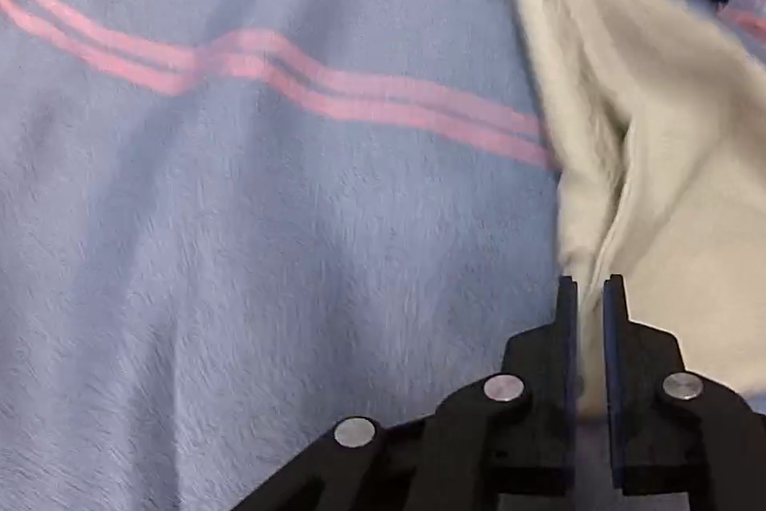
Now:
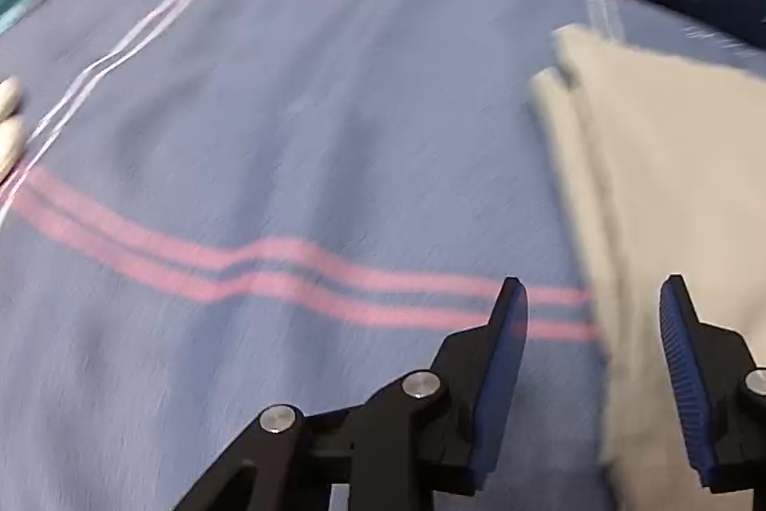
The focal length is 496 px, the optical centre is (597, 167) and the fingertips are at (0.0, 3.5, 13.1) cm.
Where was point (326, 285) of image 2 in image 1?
[297, 78]
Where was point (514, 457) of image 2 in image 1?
[462, 241]
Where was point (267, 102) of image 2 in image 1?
out of view
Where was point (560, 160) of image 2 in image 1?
[524, 17]
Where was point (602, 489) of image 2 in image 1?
[551, 287]
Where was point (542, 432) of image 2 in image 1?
[492, 223]
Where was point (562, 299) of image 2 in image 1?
[520, 119]
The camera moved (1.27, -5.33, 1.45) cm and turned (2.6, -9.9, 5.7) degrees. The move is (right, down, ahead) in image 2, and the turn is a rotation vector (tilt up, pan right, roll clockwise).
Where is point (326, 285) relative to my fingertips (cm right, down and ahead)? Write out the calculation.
Same point in image 1: (297, 78)
Lens distortion: too large to triangulate
Depth by eye ≈ 14.0 cm
Right of the camera ≈ -8.8 cm
Down from the camera ≈ 3.8 cm
From the fingertips = (right, down, depth) - fingertips = (-8.8, 3.8, 14.0) - (0.0, 3.5, 13.1) = (-8.8, 0.3, 0.9) cm
Between the fingers? no
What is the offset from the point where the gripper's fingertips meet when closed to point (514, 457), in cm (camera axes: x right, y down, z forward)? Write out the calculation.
Same point in image 1: (462, 241)
Lens distortion: too large to triangulate
Depth by eye ≈ 12.4 cm
Right of the camera ≈ -2.4 cm
Down from the camera ≈ 8.4 cm
From the fingertips = (right, down, depth) - fingertips = (-2.4, 8.4, 12.4) - (0.0, 3.5, 13.1) = (-2.4, 4.9, -0.7) cm
Between the fingers? no
